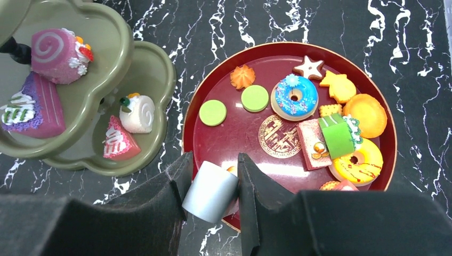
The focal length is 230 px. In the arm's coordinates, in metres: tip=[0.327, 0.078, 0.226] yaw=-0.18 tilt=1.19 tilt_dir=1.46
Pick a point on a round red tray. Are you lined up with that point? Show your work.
Round red tray: at (253, 133)
Spot straight below the gripper: (244, 184)
Gap right in the picture ≈ 0.016 m
Gap up in the picture ≈ 0.078 m
Picture right, in the arm's axes = (cos(yaw), sin(yaw)) = (cos(-0.18), sin(-0.18)) = (0.984, -0.179)
Picture up, in the arm's axes = (-sin(yaw), cos(yaw)) = (0.179, 0.984)
Move = gap right × picture right + gap up × picture up = 0.016 × (0.984, -0.179) + 0.078 × (0.179, 0.984) = (0.030, 0.074) m
New position = tip + move = (0.327, 0.078) + (0.030, 0.074) = (0.357, 0.152) m
Length of the move = √(0.030² + 0.074²) = 0.080 m
Lined up (within 0.02 m)? 0.080 ≥ 0.02, so no
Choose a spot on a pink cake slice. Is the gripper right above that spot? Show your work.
Pink cake slice: at (121, 149)
Spot straight below the gripper: (244, 184)
Gap right in the picture ≈ -0.181 m
Gap up in the picture ≈ 0.053 m
Picture right, in the arm's axes = (cos(yaw), sin(yaw)) = (cos(-0.18), sin(-0.18)) = (0.984, -0.179)
Picture up, in the arm's axes = (-sin(yaw), cos(yaw)) = (0.179, 0.984)
Move = gap right × picture right + gap up × picture up = -0.181 × (0.984, -0.179) + 0.053 × (0.179, 0.984) = (-0.169, 0.085) m
New position = tip + move = (0.327, 0.078) + (-0.169, 0.085) = (0.158, 0.163) m
Length of the move = √((-0.169)² + 0.085²) = 0.189 m
Lined up (within 0.02 m)? 0.189 ≥ 0.02, so no
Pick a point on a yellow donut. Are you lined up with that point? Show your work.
Yellow donut: at (361, 173)
Spot straight below the gripper: (244, 184)
Gap right in the picture ≈ 0.155 m
Gap up in the picture ≈ 0.008 m
Picture right, in the arm's axes = (cos(yaw), sin(yaw)) = (cos(-0.18), sin(-0.18)) = (0.984, -0.179)
Picture up, in the arm's axes = (-sin(yaw), cos(yaw)) = (0.179, 0.984)
Move = gap right × picture right + gap up × picture up = 0.155 × (0.984, -0.179) + 0.008 × (0.179, 0.984) = (0.154, -0.020) m
New position = tip + move = (0.327, 0.078) + (0.154, -0.020) = (0.481, 0.058) m
Length of the move = √(0.154² + (-0.020)²) = 0.155 m
Lined up (within 0.02 m)? 0.155 ≥ 0.02, so no
